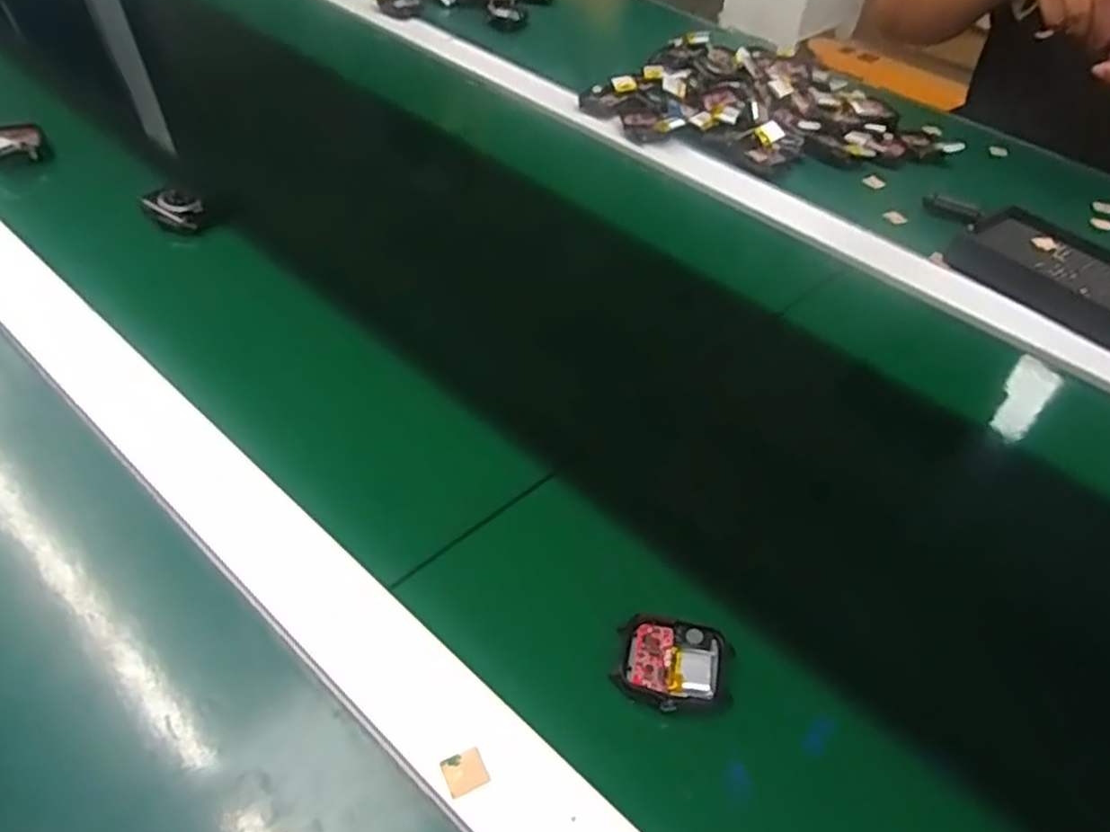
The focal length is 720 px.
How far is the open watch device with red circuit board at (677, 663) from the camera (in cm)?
29.1
